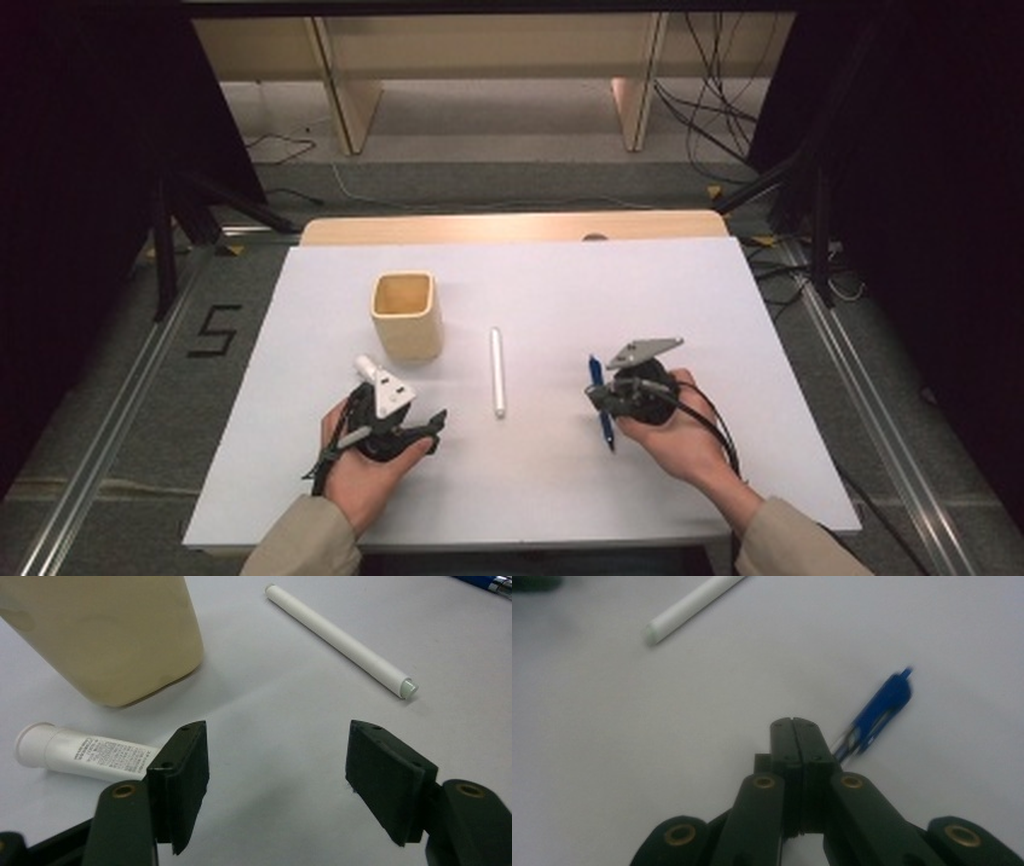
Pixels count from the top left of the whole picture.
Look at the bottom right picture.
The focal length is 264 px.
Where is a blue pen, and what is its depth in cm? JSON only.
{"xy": [875, 717], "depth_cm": 13.6}
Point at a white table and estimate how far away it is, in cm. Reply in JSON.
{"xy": [603, 757], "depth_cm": 14.3}
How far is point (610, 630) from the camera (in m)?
0.183
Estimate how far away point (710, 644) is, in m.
0.172
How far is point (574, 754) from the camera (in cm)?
14.5
